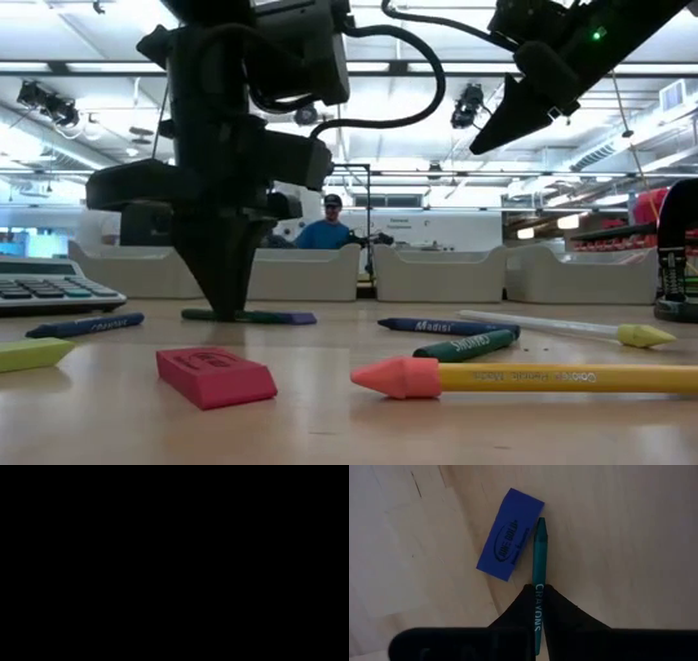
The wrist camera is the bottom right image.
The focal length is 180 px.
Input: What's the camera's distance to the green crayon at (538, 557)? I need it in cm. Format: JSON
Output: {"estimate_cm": 8.7}
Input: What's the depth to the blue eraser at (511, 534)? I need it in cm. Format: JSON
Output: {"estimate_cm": 8.4}
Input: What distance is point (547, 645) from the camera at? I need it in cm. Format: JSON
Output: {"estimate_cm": 8.9}
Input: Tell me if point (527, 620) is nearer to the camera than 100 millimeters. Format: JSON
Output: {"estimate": true}
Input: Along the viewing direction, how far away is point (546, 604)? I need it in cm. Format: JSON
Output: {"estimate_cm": 8.5}
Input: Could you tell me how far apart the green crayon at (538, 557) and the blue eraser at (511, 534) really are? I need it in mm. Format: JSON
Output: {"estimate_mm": 17}
